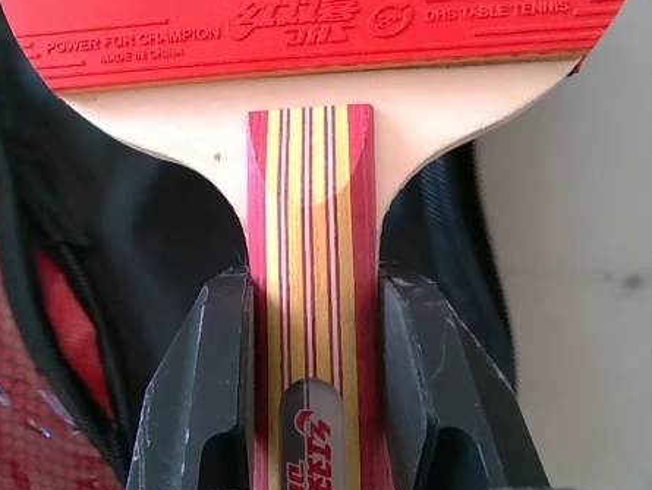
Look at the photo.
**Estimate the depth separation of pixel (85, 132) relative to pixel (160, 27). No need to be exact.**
~8 centimeters

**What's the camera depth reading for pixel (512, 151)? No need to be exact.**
~20 centimeters

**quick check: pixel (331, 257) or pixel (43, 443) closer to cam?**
pixel (331, 257)

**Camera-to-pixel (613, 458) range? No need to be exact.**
~18 centimeters

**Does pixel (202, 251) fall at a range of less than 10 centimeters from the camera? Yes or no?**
no

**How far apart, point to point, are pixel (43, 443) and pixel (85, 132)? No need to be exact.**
~11 centimeters

